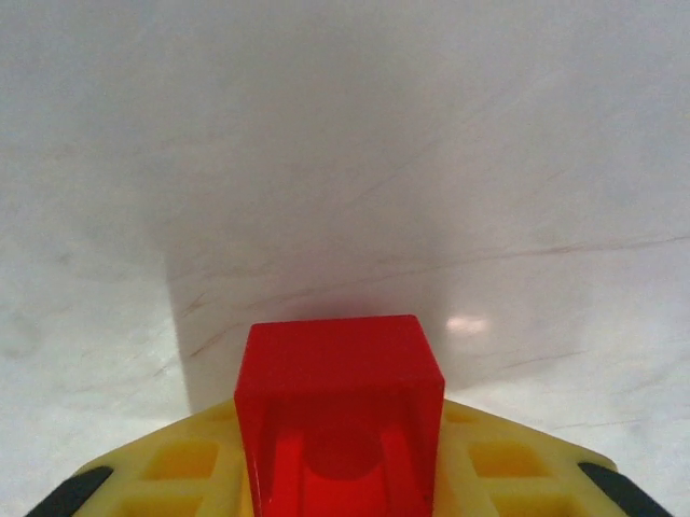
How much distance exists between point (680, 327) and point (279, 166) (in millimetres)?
100

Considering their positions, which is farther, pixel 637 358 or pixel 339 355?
pixel 637 358

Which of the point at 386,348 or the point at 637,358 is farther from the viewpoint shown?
the point at 637,358

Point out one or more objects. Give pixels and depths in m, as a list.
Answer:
- red brick [340, 400]: 0.066 m

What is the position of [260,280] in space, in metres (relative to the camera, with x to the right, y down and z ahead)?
(-0.016, 0.004, 0.084)

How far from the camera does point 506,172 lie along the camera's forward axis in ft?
0.263

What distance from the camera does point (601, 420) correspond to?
0.109 m

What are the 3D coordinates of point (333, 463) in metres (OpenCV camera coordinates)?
(-0.001, 0.034, 0.069)

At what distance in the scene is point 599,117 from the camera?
0.254 feet

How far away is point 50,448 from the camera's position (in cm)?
9.6

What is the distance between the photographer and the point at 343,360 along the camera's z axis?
2.84 inches

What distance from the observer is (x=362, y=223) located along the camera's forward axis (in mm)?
82

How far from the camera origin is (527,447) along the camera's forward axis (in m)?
0.067

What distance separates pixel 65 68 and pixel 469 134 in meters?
0.069

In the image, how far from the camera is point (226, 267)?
0.083 meters

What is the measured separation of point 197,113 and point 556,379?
3.87 inches

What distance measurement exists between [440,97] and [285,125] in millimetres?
28
